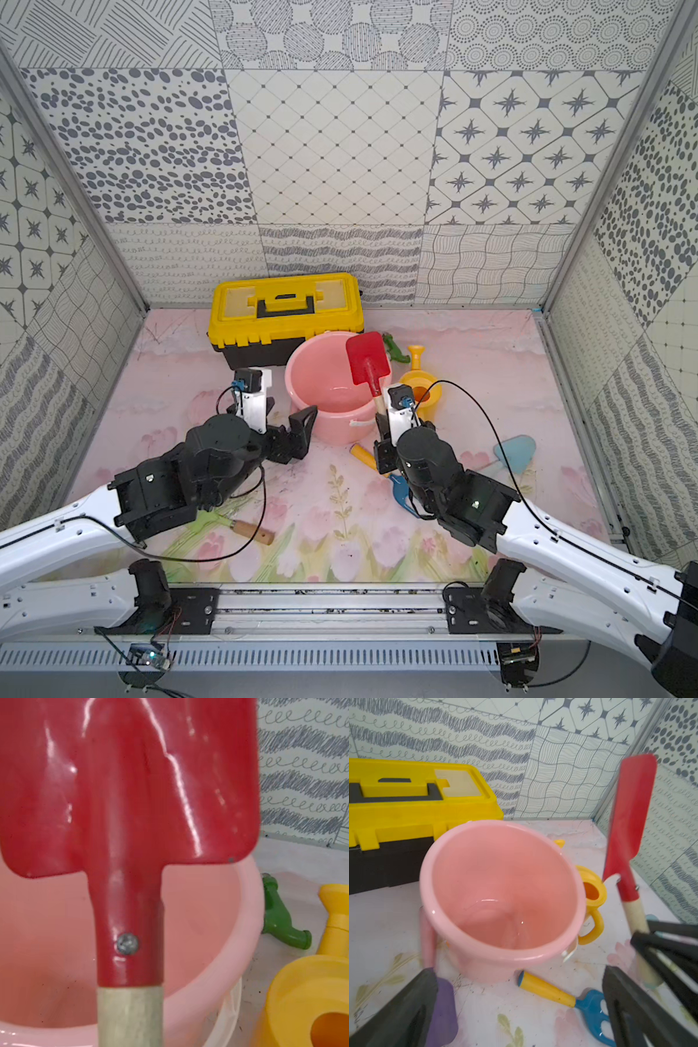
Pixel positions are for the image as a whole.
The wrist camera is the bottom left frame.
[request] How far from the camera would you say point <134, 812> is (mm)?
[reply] approx. 88mm
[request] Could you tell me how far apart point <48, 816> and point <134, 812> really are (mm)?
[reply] approx. 22mm
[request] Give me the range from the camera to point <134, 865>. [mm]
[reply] approx. 88mm
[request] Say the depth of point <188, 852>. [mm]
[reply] approx. 94mm
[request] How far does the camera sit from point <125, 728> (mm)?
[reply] approx. 86mm
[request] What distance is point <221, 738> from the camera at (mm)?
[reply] approx. 90mm
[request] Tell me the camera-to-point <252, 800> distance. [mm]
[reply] approx. 96mm
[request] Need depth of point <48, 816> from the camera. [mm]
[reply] approx. 89mm
